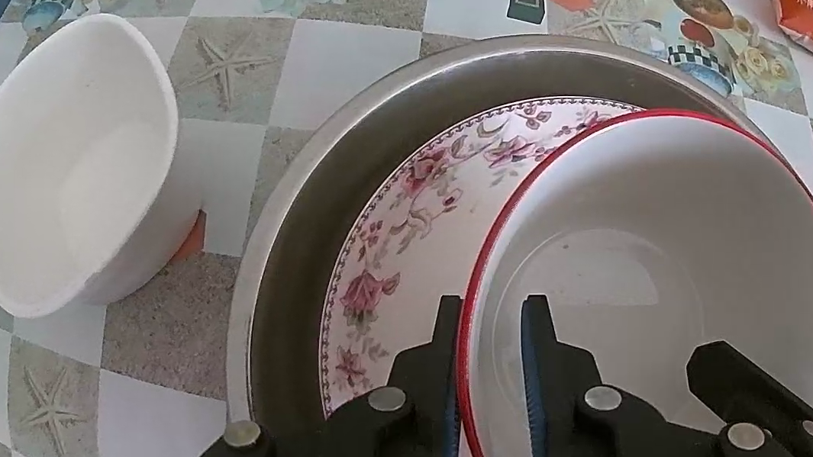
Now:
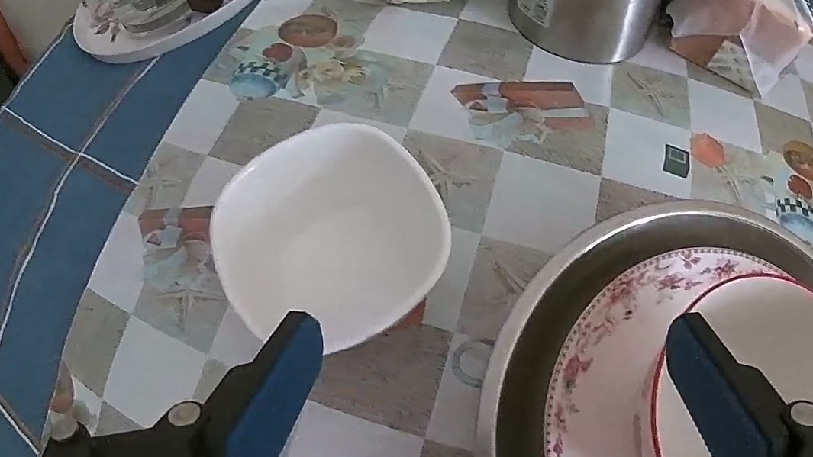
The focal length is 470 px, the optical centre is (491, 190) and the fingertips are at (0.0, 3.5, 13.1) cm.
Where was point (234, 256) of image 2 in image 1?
out of view
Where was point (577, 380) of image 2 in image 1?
[377, 309]
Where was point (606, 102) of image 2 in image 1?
out of view
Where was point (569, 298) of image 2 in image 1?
[356, 190]
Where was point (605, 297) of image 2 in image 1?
[399, 180]
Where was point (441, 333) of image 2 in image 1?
[226, 261]
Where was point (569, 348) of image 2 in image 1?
[346, 264]
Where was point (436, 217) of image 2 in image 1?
[163, 103]
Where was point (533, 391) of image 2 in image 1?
[307, 331]
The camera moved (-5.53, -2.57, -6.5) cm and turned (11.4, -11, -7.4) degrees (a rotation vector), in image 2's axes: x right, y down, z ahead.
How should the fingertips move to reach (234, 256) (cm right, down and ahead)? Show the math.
Match in image 1: out of view, so can't triangulate
Estimated depth ≈ 20.2 cm
Right of the camera ≈ -12.5 cm
Down from the camera ≈ 3.2 cm
From the fingertips = (right, down, depth) - fingertips = (-12.5, 3.2, 20.2) - (0.0, 3.5, 13.1) = (-12.5, -0.3, 7.1) cm
Between the fingers? no
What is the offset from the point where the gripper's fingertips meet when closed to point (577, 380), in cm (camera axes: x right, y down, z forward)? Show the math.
Match in image 1: (377, 309)
Lens distortion: too large to triangulate
Estimated depth ≈ 20.3 cm
Right of the camera ≈ 4.0 cm
Down from the camera ≈ 8.8 cm
From the fingertips = (right, down, depth) - fingertips = (4.0, 8.8, 20.3) - (0.0, 3.5, 13.1) = (4.0, 5.3, 7.2) cm
Between the fingers? no
